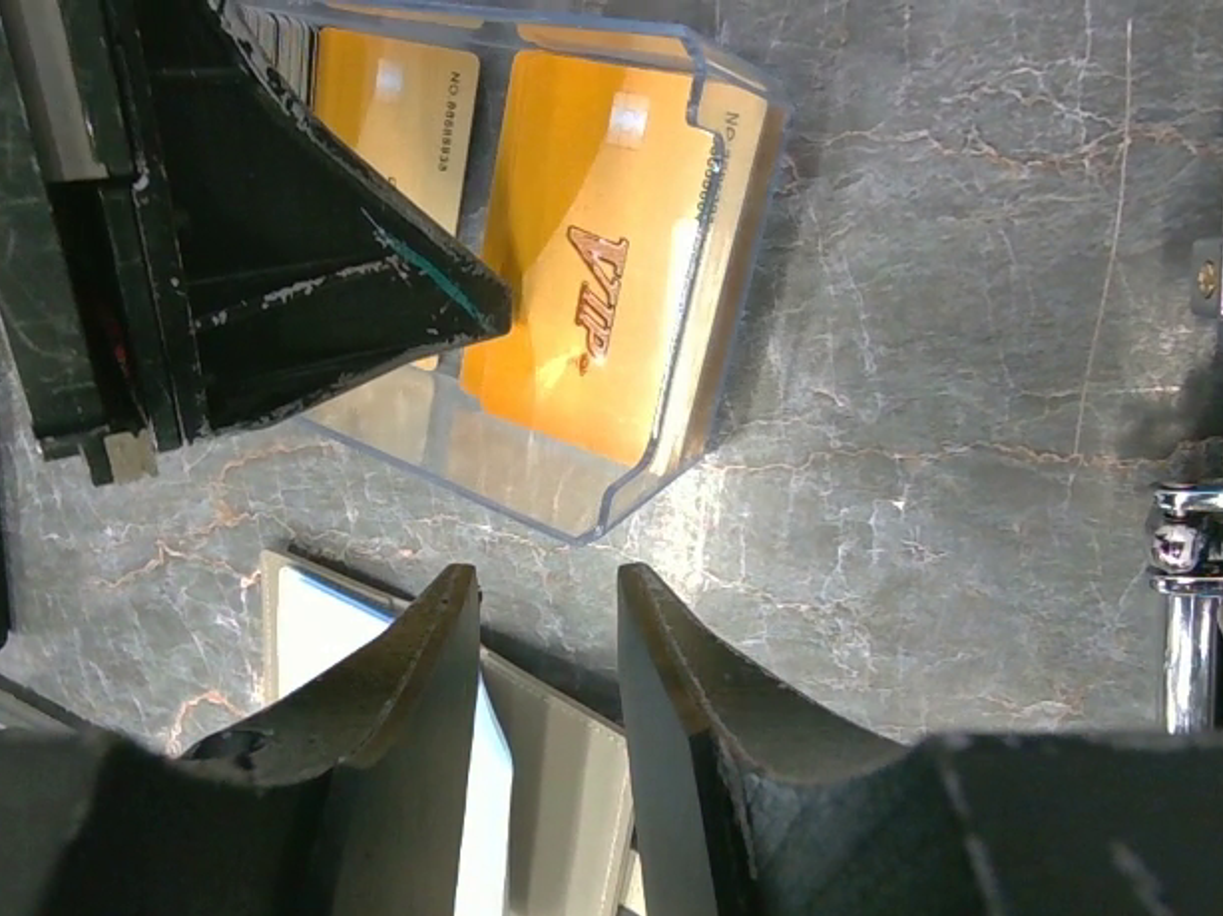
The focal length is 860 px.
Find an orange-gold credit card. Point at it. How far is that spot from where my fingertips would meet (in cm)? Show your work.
Where the fingertips would meet: at (548, 580), depth ~ 14.9 cm
Orange-gold credit card: at (598, 198), depth ~ 19.3 cm
Forward = object depth - fingertip depth = 19.3 - 14.9 = 4.4 cm
Right of the fingertips ~ 1.1 cm
Down from the fingertips ~ -8.1 cm
Total distance = sqrt(forward**2 + right**2 + down**2) = sqrt(4.4**2 + 1.1**2 + (-8.1)**2) = 9.3 cm
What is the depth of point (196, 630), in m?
0.352
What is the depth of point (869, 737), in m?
0.076
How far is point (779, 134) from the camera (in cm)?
19.0
